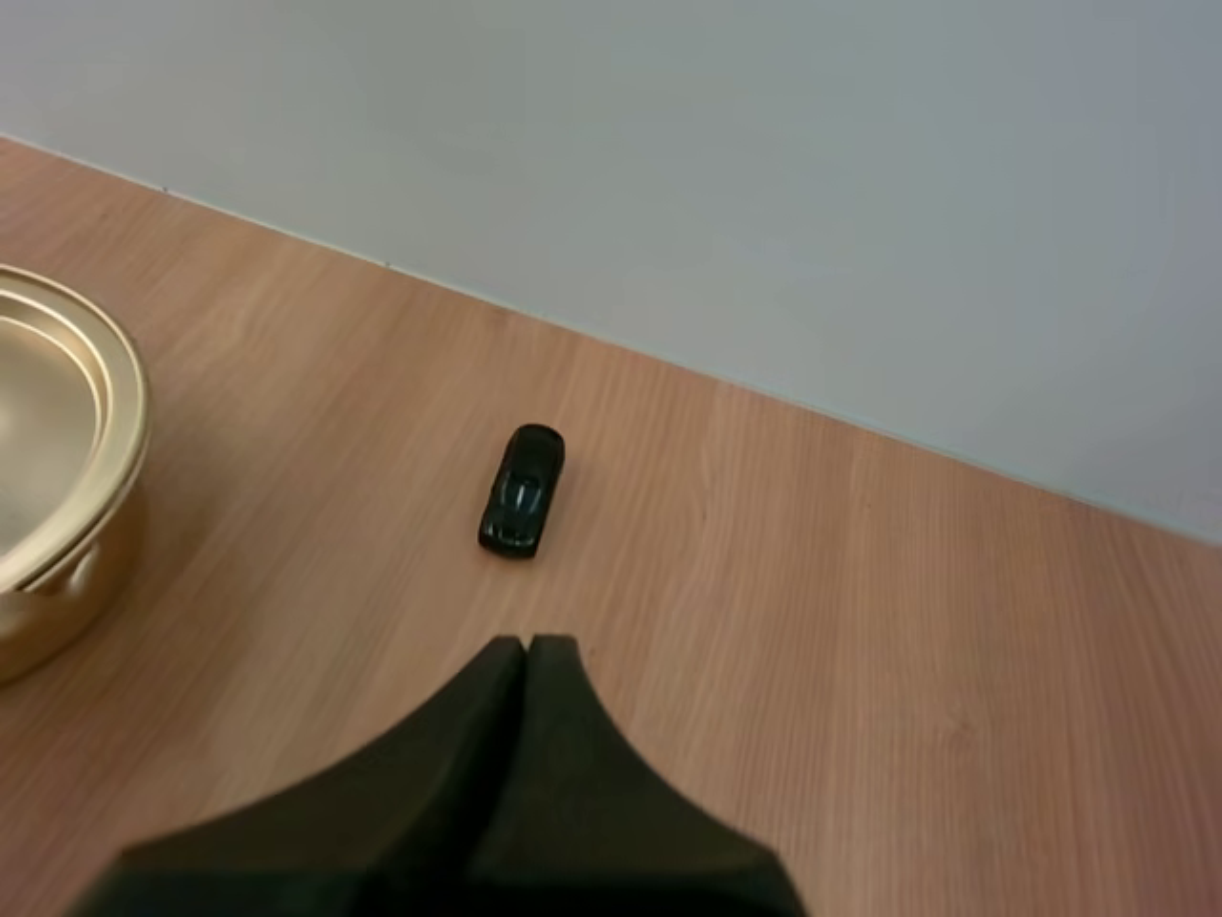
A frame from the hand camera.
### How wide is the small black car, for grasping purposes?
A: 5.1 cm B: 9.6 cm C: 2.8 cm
C

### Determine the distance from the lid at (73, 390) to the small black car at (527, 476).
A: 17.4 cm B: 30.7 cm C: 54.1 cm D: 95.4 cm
A

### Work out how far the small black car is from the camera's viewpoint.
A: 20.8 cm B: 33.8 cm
B

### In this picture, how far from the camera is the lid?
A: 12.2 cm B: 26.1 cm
B

